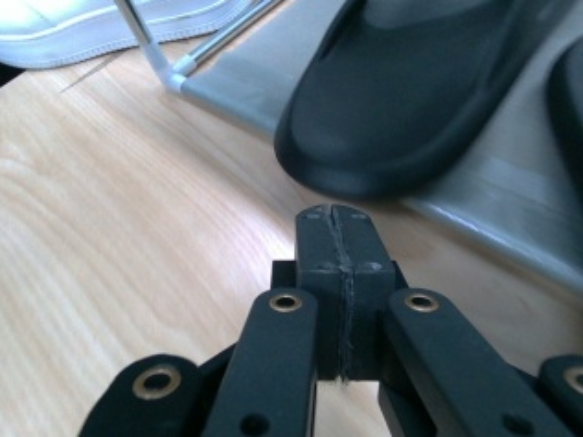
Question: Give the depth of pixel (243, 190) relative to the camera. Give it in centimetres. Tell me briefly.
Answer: About 21.4 cm.

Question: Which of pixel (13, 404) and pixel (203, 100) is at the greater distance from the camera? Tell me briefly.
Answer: Pixel (203, 100), by depth.

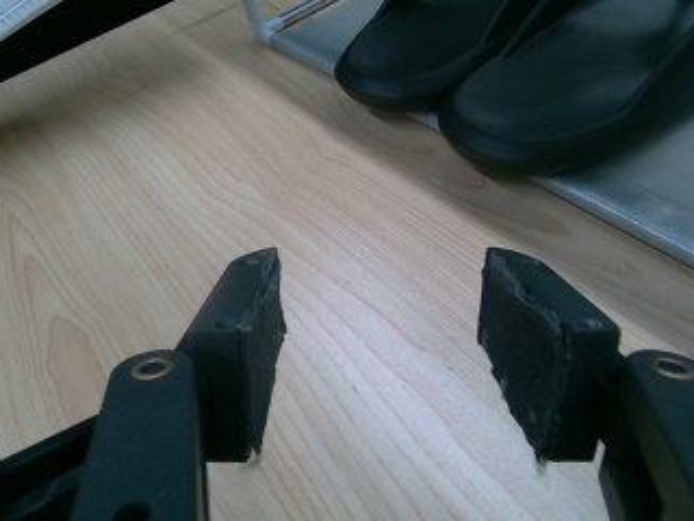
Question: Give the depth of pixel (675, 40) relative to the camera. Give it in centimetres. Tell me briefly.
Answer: About 25.4 cm.

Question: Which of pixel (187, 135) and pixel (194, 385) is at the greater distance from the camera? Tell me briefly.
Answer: Pixel (187, 135), by depth.

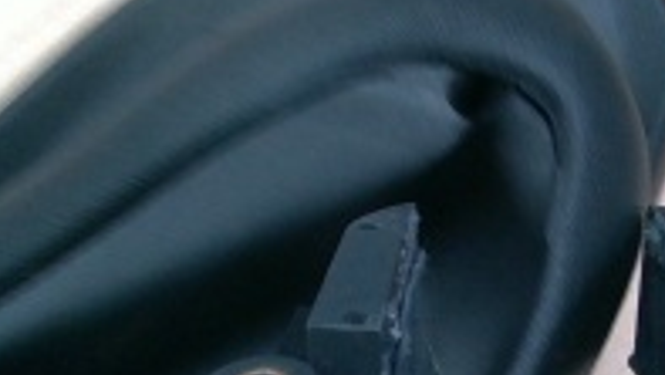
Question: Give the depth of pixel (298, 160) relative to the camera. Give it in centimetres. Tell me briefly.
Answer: About 15.6 cm.

